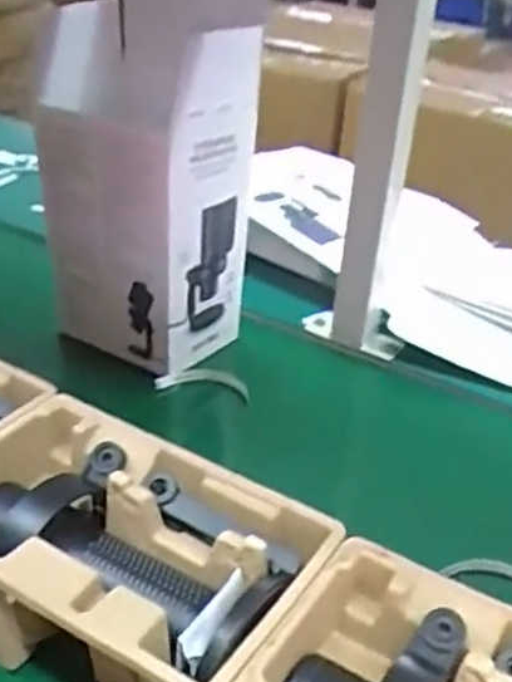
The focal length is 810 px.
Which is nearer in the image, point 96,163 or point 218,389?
point 96,163

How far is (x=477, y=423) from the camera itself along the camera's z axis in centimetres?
71.9

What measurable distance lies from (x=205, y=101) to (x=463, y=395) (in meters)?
0.336

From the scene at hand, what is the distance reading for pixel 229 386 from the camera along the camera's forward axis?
2.510 feet

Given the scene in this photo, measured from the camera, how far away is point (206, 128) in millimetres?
674

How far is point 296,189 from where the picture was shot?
0.995 meters

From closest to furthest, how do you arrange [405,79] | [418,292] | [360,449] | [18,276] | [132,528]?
[132,528]
[405,79]
[360,449]
[418,292]
[18,276]

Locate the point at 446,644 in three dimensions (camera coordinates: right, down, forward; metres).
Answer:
(0.097, 0.154, 0.401)

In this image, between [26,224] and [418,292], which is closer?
[418,292]

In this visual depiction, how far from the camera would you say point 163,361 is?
760mm

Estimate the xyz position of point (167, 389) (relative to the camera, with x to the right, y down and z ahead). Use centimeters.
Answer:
(-8.4, 4.6, 76.2)

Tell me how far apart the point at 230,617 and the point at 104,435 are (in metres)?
0.158

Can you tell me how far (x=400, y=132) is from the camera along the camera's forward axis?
69.7 centimetres

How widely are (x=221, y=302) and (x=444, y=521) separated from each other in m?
0.292

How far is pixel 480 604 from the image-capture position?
0.415m

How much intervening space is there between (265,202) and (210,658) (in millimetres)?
629

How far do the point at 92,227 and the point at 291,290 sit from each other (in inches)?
9.47

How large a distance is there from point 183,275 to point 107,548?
309 mm

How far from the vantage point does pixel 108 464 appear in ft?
1.658

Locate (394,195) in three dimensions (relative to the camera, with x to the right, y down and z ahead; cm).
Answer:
(12.3, -12.8, 73.9)

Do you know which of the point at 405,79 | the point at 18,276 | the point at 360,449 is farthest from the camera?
the point at 18,276

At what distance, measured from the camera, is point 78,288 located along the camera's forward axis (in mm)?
801

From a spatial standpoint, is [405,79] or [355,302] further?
[355,302]
